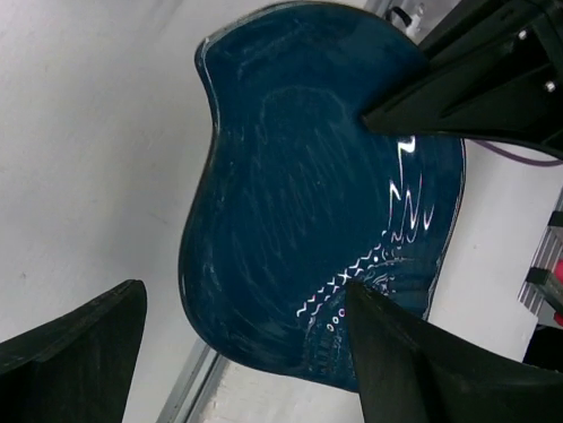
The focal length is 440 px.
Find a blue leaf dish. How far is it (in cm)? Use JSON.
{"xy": [311, 201], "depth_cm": 21.2}
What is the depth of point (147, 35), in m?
0.348
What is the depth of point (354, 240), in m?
0.228
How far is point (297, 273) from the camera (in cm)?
21.4
